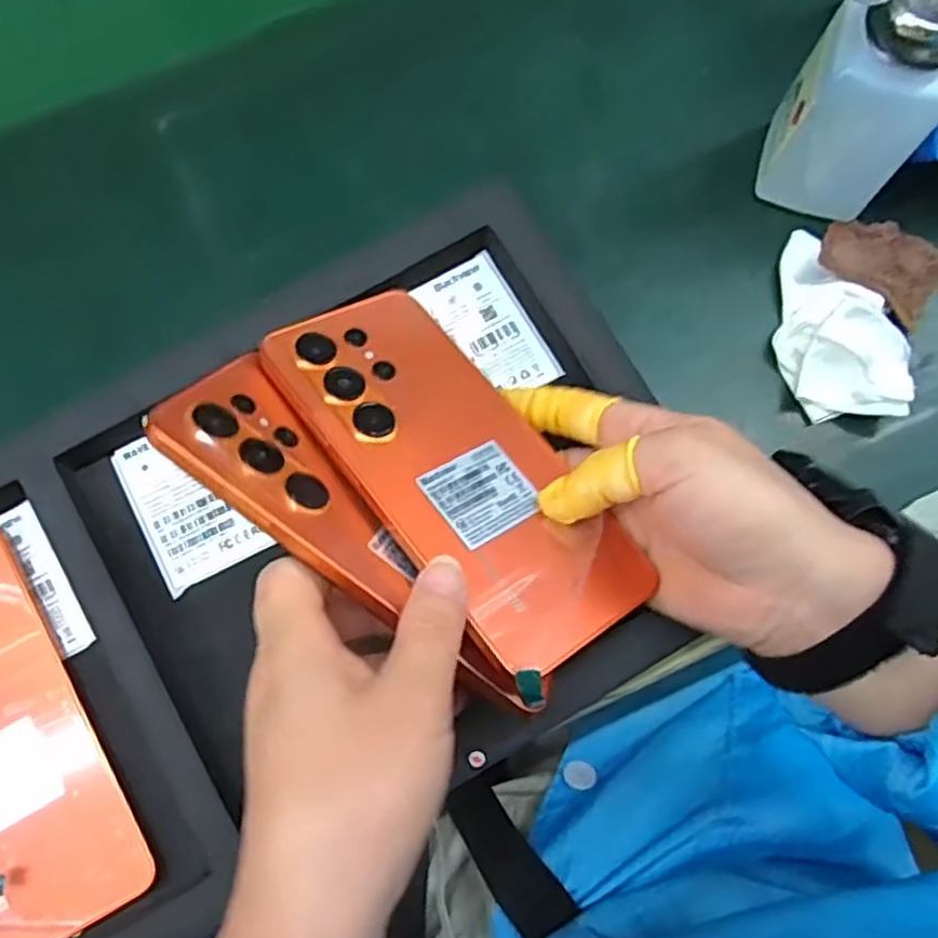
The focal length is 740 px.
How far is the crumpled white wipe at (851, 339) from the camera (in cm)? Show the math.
Opposite edges: (810, 232), (811, 422)
True span across the line of sight ≈ 8.8 cm
Apparent span = √((811 − 810)² + (422 − 232)²) = 190 px
Depth = focal length × true span ÷ apparent span = 740 × 8.8 ÷ 190 = 34.3 cm
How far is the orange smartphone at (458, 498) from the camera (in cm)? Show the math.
Opposite edges: (334, 311), (589, 644)
True span across the line of sight ≈ 16.2 cm
Apparent span = √((589 − 334)² + (644 − 311)²) = 419 px
Depth = focal length × true span ÷ apparent span = 740 × 16.2 ÷ 419 = 28.6 cm
